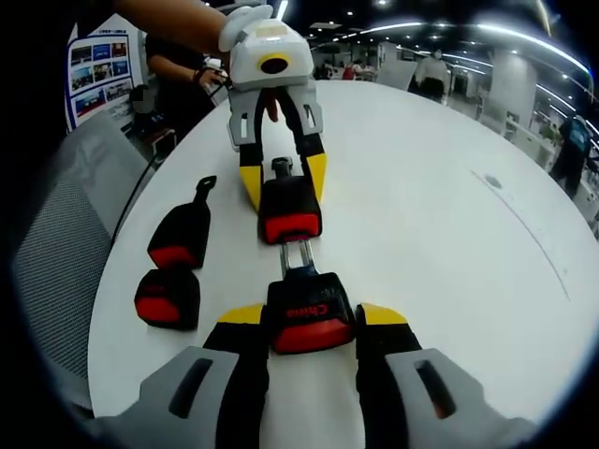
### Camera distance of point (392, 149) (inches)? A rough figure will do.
~12 inches

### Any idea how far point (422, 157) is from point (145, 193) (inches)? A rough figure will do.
~19 inches

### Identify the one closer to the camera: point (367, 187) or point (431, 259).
Point (431, 259)

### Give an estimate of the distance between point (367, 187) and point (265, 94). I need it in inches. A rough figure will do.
~6 inches

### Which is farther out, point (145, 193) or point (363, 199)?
Point (145, 193)

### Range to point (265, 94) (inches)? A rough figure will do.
~7 inches

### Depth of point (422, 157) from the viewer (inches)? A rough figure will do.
~11 inches

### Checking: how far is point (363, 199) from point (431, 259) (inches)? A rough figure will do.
~4 inches

